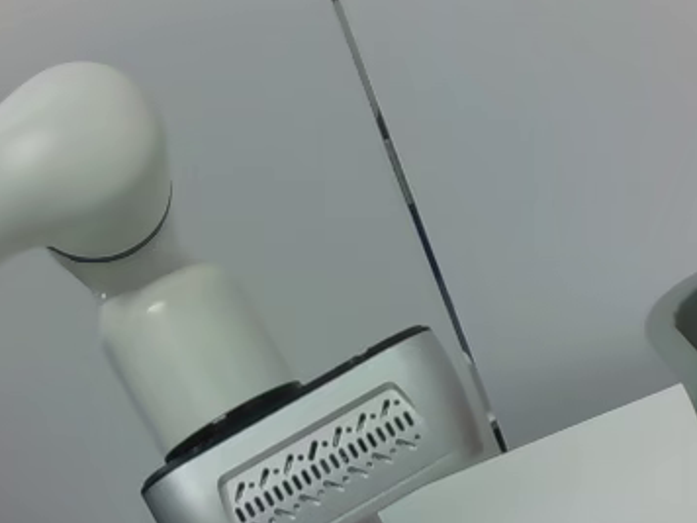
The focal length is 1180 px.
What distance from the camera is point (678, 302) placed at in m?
0.406

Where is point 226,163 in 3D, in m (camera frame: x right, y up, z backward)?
(-0.076, 0.061, -0.742)

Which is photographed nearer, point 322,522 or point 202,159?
point 322,522

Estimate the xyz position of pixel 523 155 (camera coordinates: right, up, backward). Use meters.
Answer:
(0.110, 0.066, -0.767)

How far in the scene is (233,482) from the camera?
1.262 feet

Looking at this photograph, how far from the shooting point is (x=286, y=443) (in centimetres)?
38.6

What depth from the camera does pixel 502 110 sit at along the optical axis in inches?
29.80

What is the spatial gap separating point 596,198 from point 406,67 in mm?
152

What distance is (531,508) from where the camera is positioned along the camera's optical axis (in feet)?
2.317

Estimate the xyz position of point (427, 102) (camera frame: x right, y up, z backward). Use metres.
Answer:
(0.049, 0.098, -0.749)

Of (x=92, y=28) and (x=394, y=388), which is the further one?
(x=92, y=28)

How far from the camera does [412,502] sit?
0.767 meters

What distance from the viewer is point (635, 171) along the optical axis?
78.0 centimetres

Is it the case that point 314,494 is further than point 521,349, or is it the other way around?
point 521,349

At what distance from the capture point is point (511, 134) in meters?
0.763

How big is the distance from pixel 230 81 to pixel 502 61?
0.549ft

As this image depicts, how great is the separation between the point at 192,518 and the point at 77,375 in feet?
1.297

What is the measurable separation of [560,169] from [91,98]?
41.9cm

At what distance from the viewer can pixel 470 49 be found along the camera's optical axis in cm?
74.3

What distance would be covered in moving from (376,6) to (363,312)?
0.193 m

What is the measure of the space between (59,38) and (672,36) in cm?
37.1
